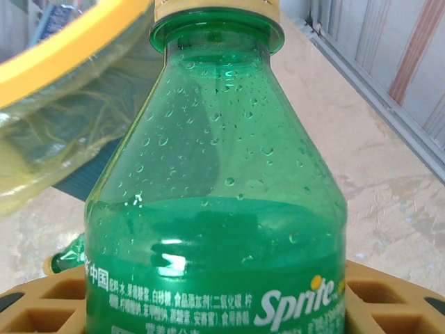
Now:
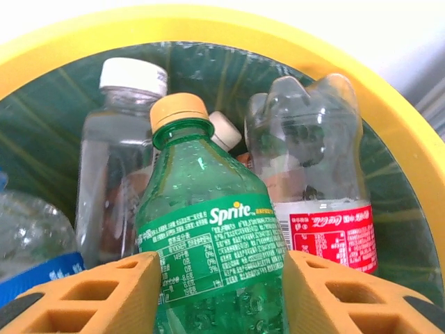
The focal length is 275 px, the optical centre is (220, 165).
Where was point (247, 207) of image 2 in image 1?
moved
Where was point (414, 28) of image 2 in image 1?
out of view
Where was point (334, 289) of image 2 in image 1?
on the gripper
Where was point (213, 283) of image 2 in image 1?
out of view
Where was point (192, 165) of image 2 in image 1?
moved
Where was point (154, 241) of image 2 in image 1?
moved
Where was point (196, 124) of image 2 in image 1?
moved
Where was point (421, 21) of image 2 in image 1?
out of view
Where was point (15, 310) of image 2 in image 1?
on the gripper
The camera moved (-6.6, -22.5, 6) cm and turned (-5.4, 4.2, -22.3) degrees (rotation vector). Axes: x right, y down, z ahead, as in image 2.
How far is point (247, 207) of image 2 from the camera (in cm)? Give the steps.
Same point in image 1: it moved, so can't triangulate
Depth: about 9.8 cm
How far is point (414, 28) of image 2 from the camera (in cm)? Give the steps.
Same point in image 1: out of view, so can't triangulate
Depth: about 40.5 cm
